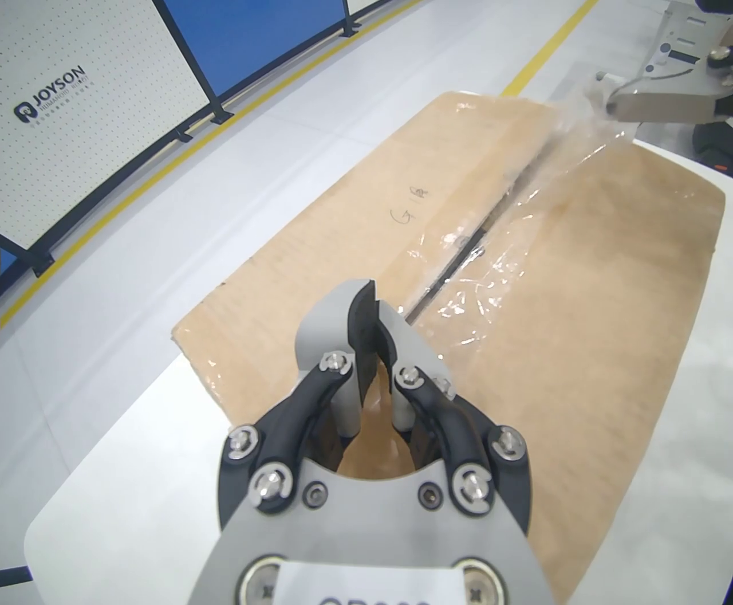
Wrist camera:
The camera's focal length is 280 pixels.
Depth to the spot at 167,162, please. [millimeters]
1731 millimeters, roughly.
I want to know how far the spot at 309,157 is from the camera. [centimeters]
152.1 centimeters.
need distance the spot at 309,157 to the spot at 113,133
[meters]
approx 1.168 meters
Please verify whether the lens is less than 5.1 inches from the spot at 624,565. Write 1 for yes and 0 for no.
0
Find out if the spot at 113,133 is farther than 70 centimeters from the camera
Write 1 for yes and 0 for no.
1
